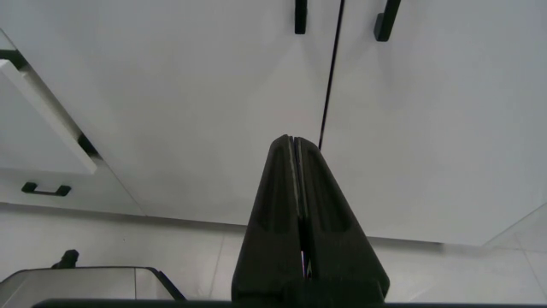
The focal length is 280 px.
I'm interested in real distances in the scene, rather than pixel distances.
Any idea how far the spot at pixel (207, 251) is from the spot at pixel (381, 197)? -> Roughly 46.1 centimetres.
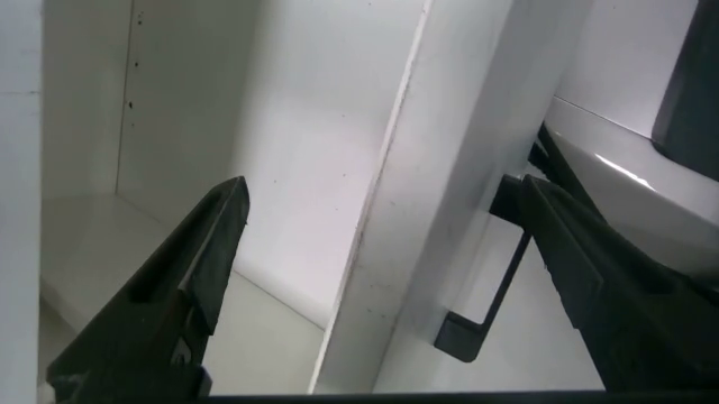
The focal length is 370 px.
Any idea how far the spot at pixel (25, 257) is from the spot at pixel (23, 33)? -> Roughly 10.8 centimetres.
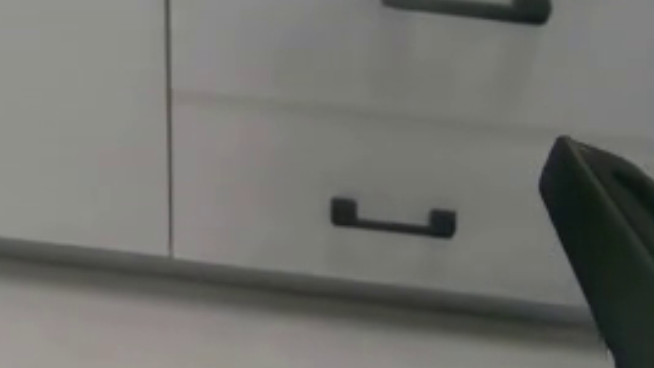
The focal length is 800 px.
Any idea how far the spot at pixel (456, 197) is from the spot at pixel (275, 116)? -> Roughly 16.7 centimetres.
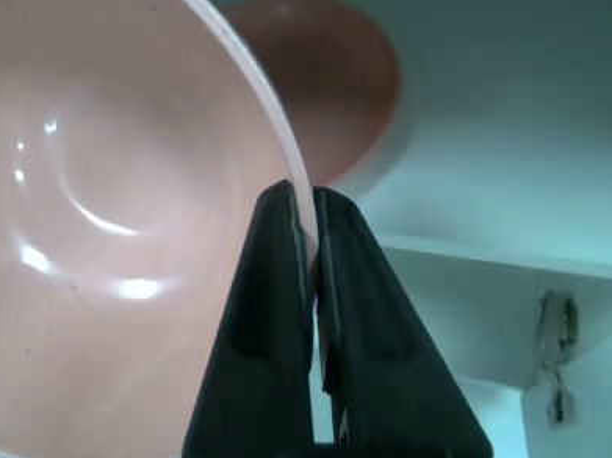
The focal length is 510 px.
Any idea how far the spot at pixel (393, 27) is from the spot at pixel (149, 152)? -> Roughly 25.6 centimetres.
